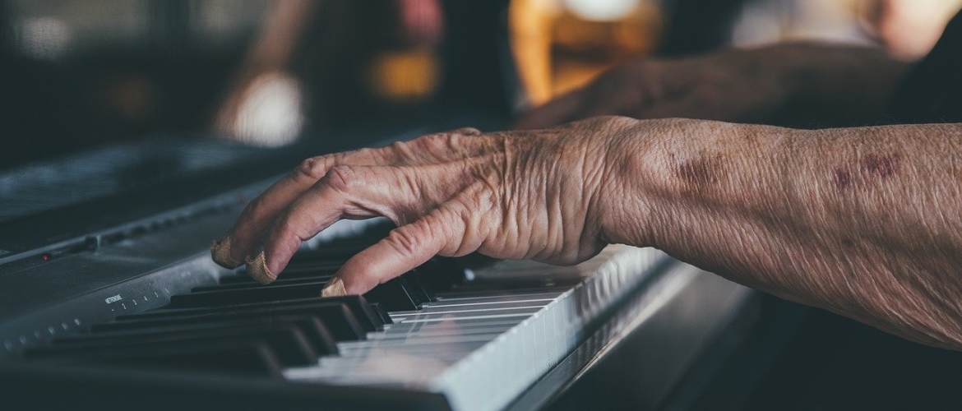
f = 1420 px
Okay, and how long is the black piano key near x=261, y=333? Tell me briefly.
About 8.5 cm.
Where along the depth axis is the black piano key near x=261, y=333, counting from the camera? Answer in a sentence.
Its depth is about 43.1 cm.
